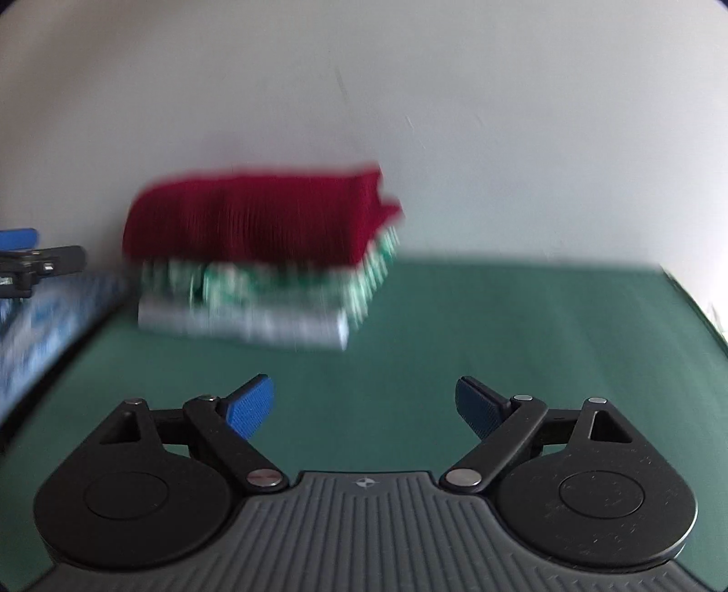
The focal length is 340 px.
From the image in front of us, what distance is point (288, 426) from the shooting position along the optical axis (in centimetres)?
25.7

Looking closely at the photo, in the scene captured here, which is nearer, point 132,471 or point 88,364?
point 132,471

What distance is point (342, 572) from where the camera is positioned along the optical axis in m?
0.037

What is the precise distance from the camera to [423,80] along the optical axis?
349mm

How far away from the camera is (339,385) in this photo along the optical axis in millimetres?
295

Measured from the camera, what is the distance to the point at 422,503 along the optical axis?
0.052 meters

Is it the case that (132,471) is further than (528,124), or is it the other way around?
(528,124)

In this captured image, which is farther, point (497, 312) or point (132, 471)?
point (497, 312)

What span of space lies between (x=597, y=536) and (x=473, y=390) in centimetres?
7.7

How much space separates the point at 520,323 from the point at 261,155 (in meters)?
0.384

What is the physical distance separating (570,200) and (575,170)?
0.046 m

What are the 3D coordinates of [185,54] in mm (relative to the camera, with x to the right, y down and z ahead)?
(-256, -348, 330)

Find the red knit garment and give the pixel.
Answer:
(255,219)

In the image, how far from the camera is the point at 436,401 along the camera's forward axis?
10.81 inches

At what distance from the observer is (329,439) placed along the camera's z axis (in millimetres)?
246

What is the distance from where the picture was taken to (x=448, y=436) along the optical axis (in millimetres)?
243

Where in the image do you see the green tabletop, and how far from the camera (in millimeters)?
(523, 328), 351 millimeters

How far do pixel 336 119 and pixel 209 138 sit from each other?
0.181 meters

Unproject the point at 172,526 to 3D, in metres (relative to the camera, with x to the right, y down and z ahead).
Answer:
(-0.032, 0.037, 0.041)
